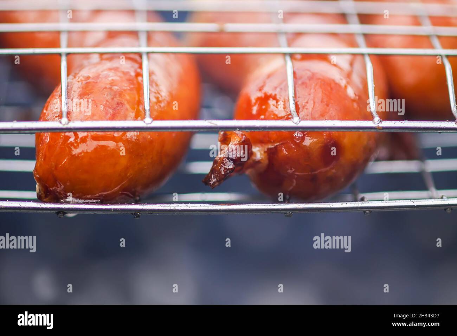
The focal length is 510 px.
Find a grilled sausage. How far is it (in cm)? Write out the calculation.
Pixel: (117, 101)
Endpoints: (62, 201), (174, 40)
Span in the image = sqrt((174 - 62)**2 + (201 - 40)**2) = 196 px
Real span ~ 4.8 cm
Distance from the camera = focal length * real span / span in the image = 510 * 4.8 / 196 = 12.5 cm
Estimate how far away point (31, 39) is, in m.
0.168
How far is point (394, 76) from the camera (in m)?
0.153
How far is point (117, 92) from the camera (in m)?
0.126
